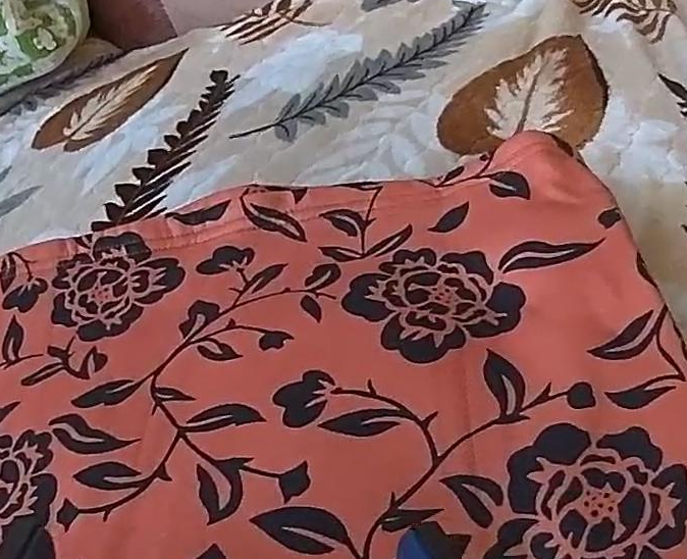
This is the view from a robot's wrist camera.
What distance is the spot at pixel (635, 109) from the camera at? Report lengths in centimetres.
38.7 cm

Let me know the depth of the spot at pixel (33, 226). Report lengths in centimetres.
42.5 cm

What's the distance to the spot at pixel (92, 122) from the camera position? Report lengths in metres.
0.523 m

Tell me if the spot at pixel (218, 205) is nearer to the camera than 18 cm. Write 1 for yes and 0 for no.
0

